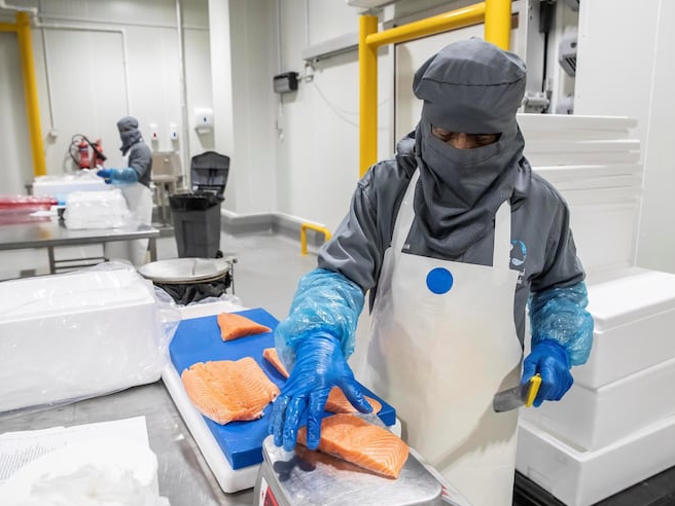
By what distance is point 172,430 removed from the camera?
1.21 m

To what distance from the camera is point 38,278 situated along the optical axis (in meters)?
1.62

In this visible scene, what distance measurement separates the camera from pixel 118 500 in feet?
2.59

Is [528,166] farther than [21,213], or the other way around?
[21,213]

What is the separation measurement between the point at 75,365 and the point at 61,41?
757cm

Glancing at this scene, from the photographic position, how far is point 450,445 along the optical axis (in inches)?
55.2

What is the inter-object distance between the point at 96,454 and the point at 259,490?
269mm

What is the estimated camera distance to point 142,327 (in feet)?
4.55

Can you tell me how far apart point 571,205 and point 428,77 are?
0.92 m

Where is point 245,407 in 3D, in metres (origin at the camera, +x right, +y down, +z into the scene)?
(-0.19, 0.32, 1.14)

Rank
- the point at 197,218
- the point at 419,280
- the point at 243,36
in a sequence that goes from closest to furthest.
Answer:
the point at 419,280 < the point at 197,218 < the point at 243,36

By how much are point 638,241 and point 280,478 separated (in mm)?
2237

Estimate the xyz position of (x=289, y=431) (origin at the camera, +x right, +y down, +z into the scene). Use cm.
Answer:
(-8, 29, 90)

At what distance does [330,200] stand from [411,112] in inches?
77.0

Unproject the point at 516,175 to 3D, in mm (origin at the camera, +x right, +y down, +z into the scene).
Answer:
(428, -186, 1304)

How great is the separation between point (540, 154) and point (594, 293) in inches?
20.0

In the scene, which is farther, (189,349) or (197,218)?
(197,218)

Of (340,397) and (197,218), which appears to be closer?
(340,397)

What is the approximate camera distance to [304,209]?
6718 mm

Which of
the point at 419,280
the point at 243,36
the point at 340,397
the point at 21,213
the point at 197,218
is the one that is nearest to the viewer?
the point at 340,397

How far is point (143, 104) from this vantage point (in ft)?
26.3

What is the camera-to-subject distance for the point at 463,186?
1270 mm

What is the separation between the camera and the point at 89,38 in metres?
7.61
